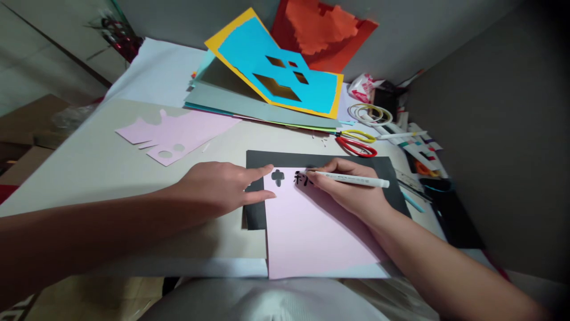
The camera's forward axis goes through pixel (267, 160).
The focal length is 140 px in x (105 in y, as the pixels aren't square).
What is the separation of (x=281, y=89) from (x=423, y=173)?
40.7 centimetres

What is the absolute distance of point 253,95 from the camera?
29.1 centimetres

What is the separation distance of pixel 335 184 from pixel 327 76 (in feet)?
1.245

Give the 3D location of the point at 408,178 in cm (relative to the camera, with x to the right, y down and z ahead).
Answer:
(29.6, 5.0, 29.2)

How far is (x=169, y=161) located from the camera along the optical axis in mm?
207

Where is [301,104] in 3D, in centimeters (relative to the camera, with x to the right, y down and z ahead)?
(7.2, -16.1, 30.0)

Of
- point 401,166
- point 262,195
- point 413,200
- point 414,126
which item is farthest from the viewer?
point 414,126

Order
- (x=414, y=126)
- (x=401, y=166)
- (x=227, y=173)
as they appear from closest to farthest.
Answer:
1. (x=227, y=173)
2. (x=401, y=166)
3. (x=414, y=126)

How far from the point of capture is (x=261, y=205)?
20.5cm

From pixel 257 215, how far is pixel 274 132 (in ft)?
0.629

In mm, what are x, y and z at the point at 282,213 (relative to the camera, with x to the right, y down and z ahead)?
(21, 103, 202)

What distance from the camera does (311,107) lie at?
0.984 ft

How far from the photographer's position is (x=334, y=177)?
192mm

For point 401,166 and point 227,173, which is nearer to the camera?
point 227,173

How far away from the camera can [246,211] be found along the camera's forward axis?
0.190m

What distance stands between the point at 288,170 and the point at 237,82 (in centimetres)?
27.6

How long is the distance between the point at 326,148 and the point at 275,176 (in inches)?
5.32

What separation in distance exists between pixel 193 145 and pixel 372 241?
0.341m

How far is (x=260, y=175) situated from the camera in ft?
0.630

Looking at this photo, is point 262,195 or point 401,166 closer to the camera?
point 262,195

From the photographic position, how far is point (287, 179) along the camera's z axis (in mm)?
231

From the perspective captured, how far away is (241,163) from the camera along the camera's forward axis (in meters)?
0.229
